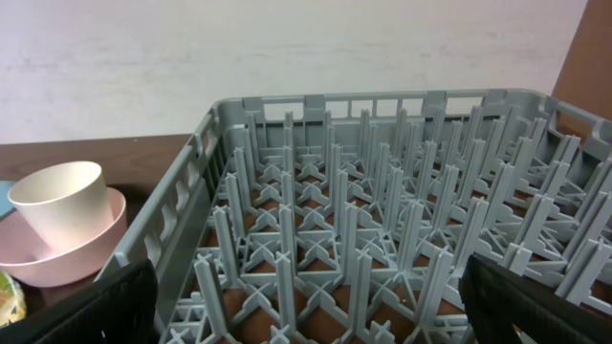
Can you tell how far the cup located at (43, 190) is from the camera?
(A) 0.045 m
(B) 0.085 m
(C) 0.308 m
(D) 0.162 m
C
sideways move needed to align with the cup located at (43, 190)?
(A) right: 0.262 m
(B) left: 0.262 m
B
